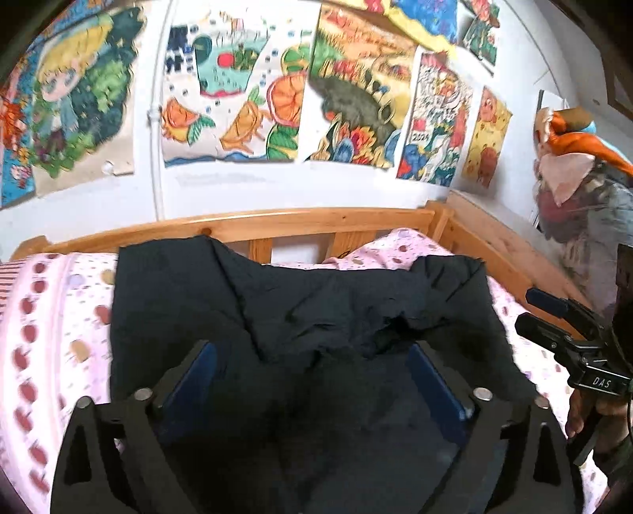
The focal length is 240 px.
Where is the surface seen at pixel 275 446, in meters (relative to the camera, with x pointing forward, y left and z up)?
(0.131, 0.025, -0.114)

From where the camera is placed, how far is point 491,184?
0.751 meters

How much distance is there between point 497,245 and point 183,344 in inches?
26.89

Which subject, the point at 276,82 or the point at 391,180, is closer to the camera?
the point at 276,82

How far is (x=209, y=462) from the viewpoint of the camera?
10.9 centimetres

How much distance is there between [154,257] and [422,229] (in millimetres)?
635

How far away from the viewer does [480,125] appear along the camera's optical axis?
0.546 m

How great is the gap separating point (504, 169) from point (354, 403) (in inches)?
43.86

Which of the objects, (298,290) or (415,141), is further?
(415,141)

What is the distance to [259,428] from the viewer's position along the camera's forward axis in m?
0.140

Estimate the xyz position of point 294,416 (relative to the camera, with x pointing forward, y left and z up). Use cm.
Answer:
(15.1, 1.3, -10.0)

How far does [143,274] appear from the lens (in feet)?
0.586

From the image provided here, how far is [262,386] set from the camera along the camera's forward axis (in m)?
0.166

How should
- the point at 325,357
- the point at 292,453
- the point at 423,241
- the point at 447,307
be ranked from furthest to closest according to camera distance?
the point at 423,241, the point at 447,307, the point at 325,357, the point at 292,453

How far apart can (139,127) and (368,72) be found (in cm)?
44.8

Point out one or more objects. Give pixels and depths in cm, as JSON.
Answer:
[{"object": "large black fabric garment", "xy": [309, 301], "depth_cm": 22.3}, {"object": "slatted pine bed rail", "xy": [277, 225], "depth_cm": 45.1}]

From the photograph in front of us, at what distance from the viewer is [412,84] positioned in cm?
40.5

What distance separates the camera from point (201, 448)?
0.375 ft
